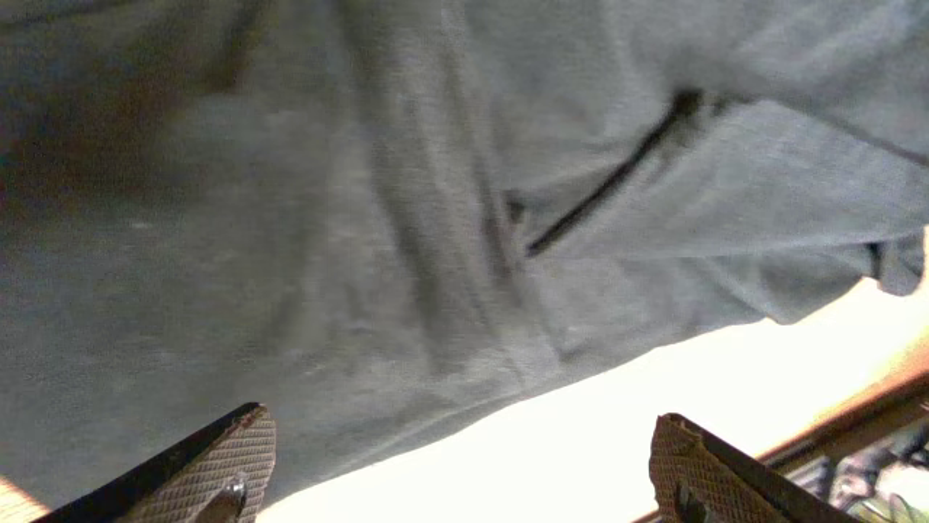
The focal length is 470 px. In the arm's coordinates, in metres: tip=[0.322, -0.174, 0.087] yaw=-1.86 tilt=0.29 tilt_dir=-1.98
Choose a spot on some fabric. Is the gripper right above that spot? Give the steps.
Fabric: pixel (375, 211)
Going straight down, the gripper lands at: (393, 242)
Gap right in the picture ≈ -0.005 m
Gap up in the picture ≈ 0.013 m
Picture right, in the arm's axes = (cos(yaw), sin(yaw)) = (cos(-1.86), sin(-1.86)) = (-0.285, -0.958)
Picture up, in the arm's axes = (-sin(yaw), cos(yaw)) = (0.958, -0.285)
Move = gap right · picture right + gap up · picture up = -0.005 · (-0.285, -0.958) + 0.013 · (0.958, -0.285) = (0.014, 0.001) m
Goal = tip + move = (0.322, -0.174) + (0.014, 0.001) = (0.336, -0.173) m
Distance to move = √(0.014² + 0.001²) = 0.014 m
Lined up (within 0.02 m)? 0.014 < 0.02, so yes
